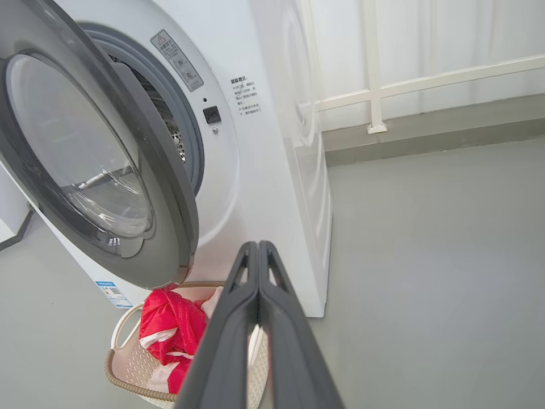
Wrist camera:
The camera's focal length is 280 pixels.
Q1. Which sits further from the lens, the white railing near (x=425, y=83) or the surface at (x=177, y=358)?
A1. The white railing near (x=425, y=83)

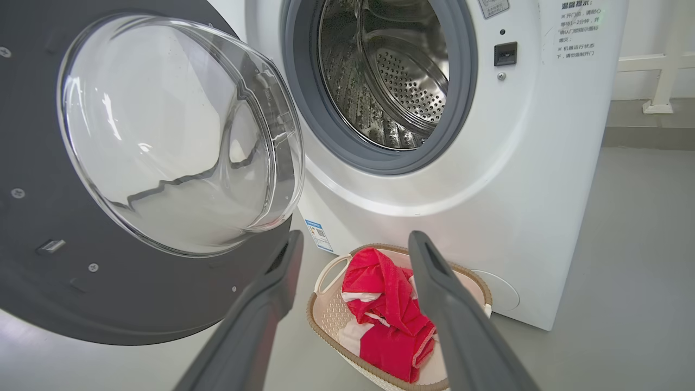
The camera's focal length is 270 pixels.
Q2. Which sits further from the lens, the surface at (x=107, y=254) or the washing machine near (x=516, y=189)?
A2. The washing machine near (x=516, y=189)

